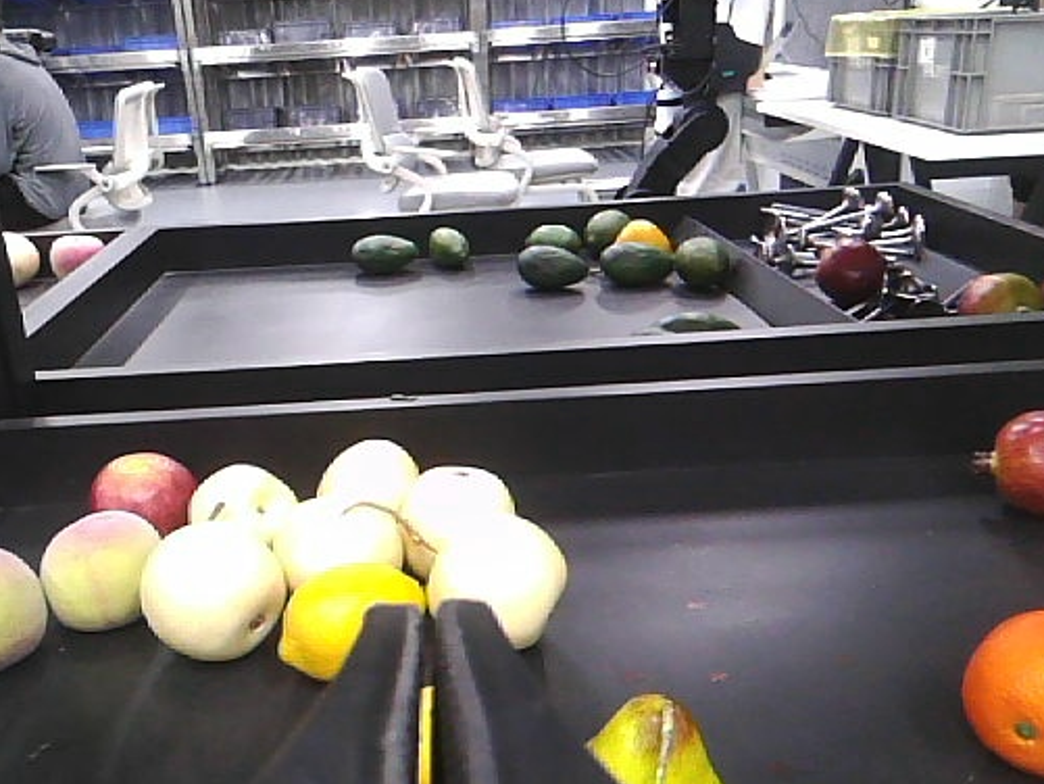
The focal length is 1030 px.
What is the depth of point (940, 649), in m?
0.601
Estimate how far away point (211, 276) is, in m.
1.575
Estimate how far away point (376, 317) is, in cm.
130.6
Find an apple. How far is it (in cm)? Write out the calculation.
Location: (94, 559)
Endpoints: (80, 630), (110, 511)
Apparent span = sqrt((110 - 80)^2 + (630 - 511)^2) = 123 px
True span ≈ 7.8 cm
Distance = focal length * true span / apparent span = 1030 * 7.8 / 123 = 65.3 cm
